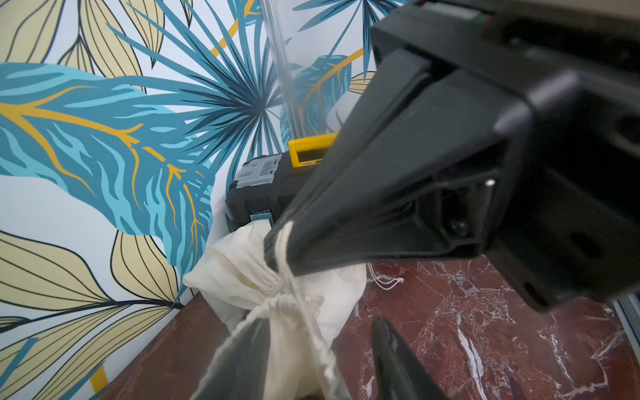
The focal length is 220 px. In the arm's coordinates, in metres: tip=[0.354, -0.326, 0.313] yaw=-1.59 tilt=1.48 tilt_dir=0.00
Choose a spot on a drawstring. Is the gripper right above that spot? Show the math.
Drawstring: pixel (281, 241)
Spot straight below the gripper: (319, 326)
Gap right in the picture ≈ -0.007 m
Gap up in the picture ≈ 0.006 m
Picture right, in the arm's axes = (cos(yaw), sin(yaw)) = (cos(-1.59), sin(-1.59)) = (-0.019, -1.000)
Picture up, in the arm's axes = (-sin(yaw), cos(yaw)) = (1.000, -0.019)
Move = gap right × picture right + gap up × picture up = -0.007 × (-0.019, -1.000) + 0.006 × (1.000, -0.019) = (0.006, 0.007) m
New position = tip + move = (0.354, -0.326) + (0.006, 0.007) = (0.360, -0.319) m
Length of the move = √(0.006² + 0.007²) = 0.009 m
Lined up (within 0.02 m)? 0.009 < 0.02, so yes
